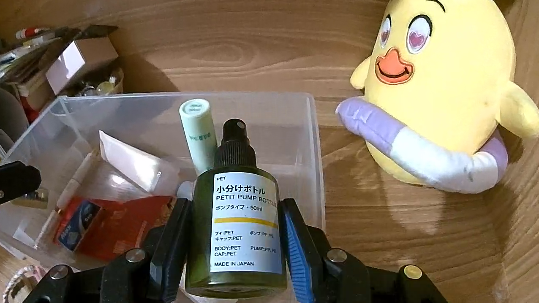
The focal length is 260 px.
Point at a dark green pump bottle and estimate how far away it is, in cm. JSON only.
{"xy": [238, 233], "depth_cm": 8.7}
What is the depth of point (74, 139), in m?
0.258
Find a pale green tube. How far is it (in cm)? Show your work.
Location: (197, 133)
Opposite edges: (186, 139), (214, 132)
Span in pixels = √((214 − 186)² + (139 − 132)²) = 29 px
Actual span ≈ 1.5 cm
Distance = focal length × actual span / span in pixels = 260 × 1.5 / 29 = 13.4 cm
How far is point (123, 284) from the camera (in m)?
0.060
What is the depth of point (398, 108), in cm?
15.4
